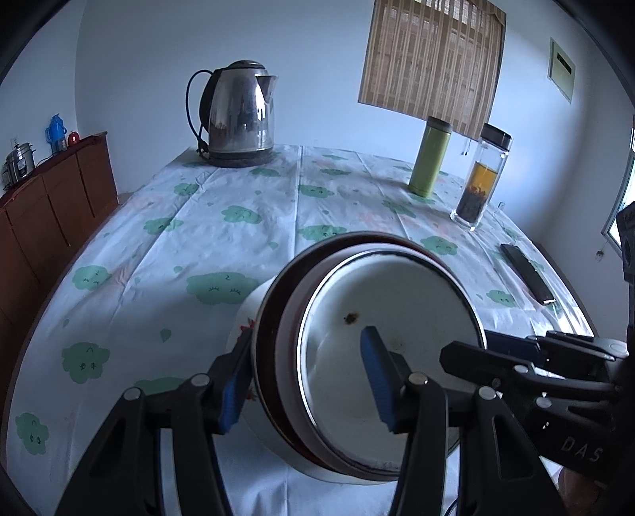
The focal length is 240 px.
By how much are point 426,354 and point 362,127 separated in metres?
1.81

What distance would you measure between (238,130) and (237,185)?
6.08 inches

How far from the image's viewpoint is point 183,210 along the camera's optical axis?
33.1 cm

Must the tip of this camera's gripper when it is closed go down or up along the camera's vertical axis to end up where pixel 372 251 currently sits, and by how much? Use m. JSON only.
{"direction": "up", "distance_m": 0.045}

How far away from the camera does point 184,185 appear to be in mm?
395

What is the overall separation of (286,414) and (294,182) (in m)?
0.42

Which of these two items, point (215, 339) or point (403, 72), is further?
point (403, 72)

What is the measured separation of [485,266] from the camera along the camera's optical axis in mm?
325

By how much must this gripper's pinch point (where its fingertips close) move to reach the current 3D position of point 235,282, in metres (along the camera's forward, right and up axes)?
(0.108, -0.075, 0.023)

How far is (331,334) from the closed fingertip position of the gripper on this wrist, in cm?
1.4

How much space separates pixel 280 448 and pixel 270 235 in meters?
0.25

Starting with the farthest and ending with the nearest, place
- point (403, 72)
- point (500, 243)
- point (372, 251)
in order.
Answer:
point (403, 72) → point (500, 243) → point (372, 251)

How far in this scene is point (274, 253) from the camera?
11.04 inches

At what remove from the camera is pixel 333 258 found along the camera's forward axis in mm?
110

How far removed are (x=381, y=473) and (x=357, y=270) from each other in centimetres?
9.7

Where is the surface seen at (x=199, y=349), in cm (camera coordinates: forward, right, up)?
(18.0, -9.2, -6.5)

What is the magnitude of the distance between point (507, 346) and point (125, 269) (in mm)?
363

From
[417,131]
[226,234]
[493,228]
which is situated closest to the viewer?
[226,234]

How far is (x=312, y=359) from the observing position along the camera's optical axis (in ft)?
0.42

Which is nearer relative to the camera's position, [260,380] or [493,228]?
[260,380]

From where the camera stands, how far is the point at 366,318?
0.14 m

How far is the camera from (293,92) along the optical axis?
4.392 ft

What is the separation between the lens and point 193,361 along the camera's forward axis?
0.561 ft

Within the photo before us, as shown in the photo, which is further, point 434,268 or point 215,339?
point 215,339

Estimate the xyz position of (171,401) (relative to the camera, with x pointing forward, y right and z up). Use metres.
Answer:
(0.063, -0.047, -0.044)

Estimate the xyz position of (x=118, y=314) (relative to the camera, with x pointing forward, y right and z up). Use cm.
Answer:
(18.3, -19.1, -4.3)

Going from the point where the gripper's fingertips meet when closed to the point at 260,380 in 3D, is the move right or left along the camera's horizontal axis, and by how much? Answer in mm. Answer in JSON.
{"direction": "left", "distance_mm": 19}
